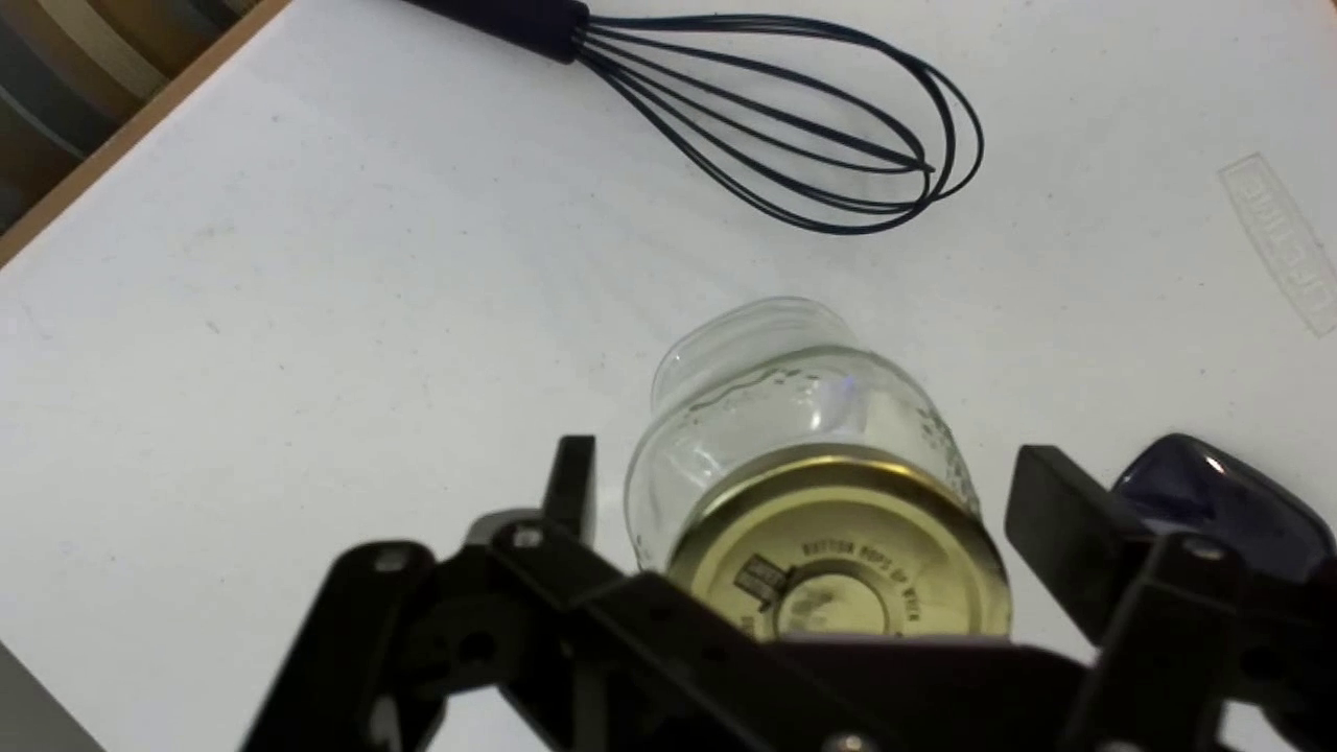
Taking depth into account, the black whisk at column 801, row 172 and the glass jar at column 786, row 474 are 18.3 cm apart.
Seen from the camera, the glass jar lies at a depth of 14.1 cm.
